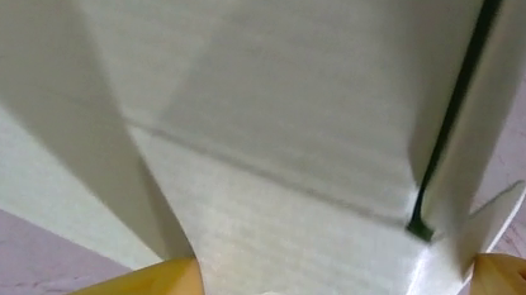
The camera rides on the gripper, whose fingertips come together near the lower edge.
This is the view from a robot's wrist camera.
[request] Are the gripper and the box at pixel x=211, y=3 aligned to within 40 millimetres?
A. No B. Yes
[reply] A
